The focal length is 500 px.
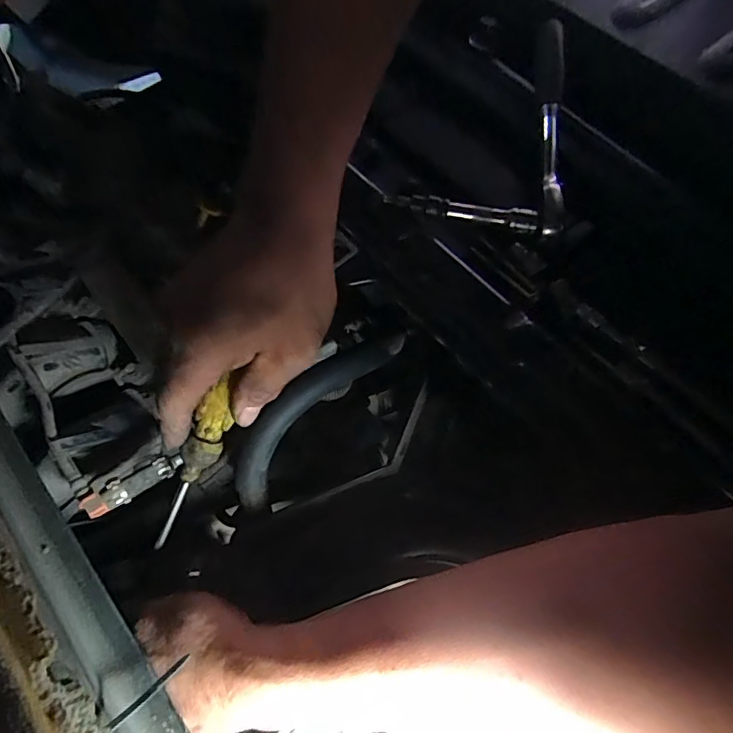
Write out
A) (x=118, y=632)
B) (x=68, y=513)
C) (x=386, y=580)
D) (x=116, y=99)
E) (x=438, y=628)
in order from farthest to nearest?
1. (x=116, y=99)
2. (x=68, y=513)
3. (x=386, y=580)
4. (x=118, y=632)
5. (x=438, y=628)

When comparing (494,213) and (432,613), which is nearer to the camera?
(432,613)

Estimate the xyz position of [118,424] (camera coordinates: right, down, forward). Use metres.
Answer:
(-0.182, 0.042, 0.368)

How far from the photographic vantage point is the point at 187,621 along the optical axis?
275mm

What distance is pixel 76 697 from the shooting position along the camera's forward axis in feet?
0.677

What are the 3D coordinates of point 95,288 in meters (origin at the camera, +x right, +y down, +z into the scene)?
(-0.225, -0.065, 0.415)

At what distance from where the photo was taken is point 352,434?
526mm

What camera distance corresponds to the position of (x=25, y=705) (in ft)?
0.557

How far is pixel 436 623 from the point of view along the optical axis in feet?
0.785

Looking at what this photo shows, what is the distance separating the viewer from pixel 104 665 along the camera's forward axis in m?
0.252

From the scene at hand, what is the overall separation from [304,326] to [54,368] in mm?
238

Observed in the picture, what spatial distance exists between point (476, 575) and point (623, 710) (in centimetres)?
8.2

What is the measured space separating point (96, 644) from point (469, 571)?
0.644 ft

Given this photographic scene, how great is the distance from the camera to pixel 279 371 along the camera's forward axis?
27.5 cm

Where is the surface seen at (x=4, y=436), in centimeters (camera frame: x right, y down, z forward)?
(-22.9, 4.4, 31.8)

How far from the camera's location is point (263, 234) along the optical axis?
0.263 meters

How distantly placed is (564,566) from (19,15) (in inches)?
24.20

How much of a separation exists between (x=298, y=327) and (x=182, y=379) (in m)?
0.065

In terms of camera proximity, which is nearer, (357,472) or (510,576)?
(510,576)

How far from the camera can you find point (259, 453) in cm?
33.6

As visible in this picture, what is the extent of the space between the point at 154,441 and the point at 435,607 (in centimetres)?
24.2

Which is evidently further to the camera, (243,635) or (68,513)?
(68,513)

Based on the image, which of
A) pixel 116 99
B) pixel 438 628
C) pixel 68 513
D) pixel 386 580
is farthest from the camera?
pixel 116 99
